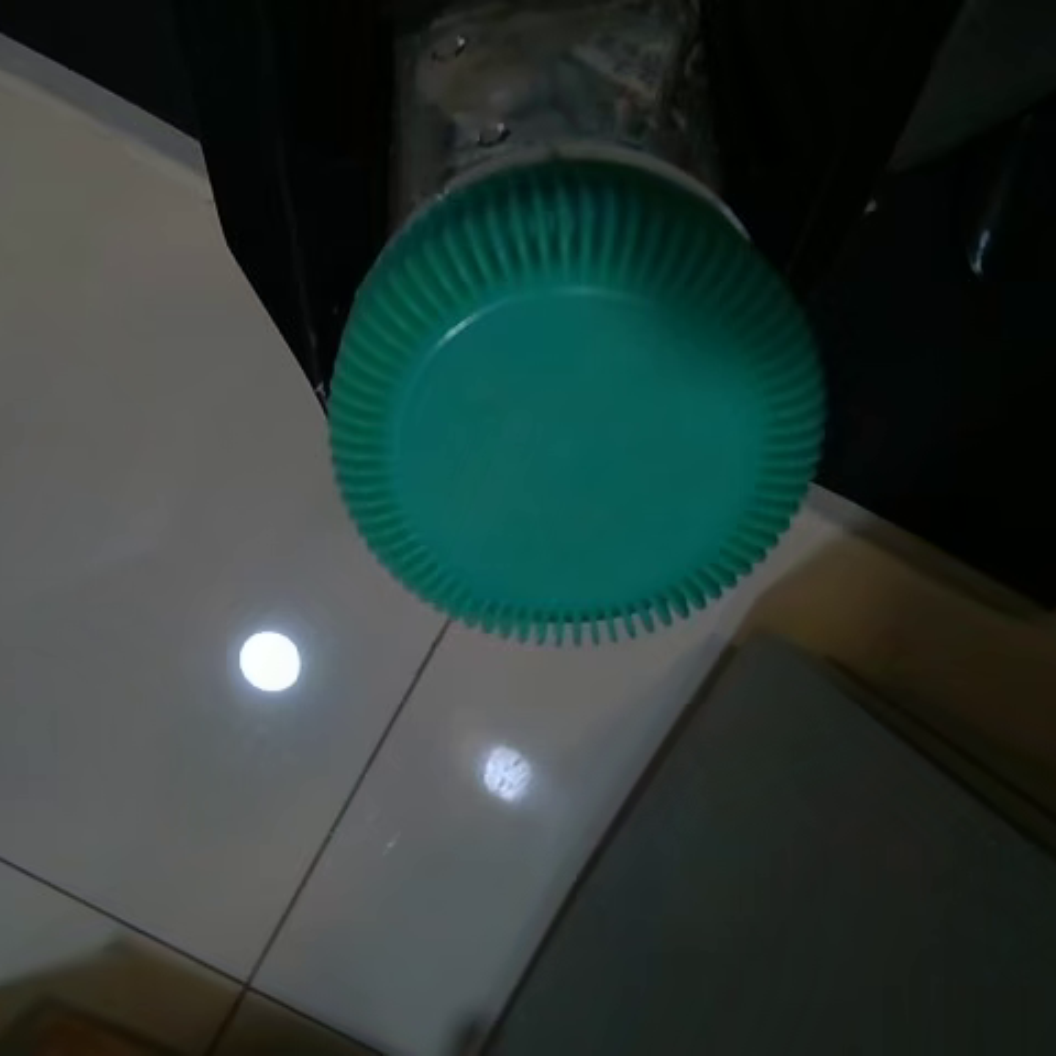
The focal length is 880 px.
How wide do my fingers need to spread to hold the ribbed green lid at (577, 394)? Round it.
4cm
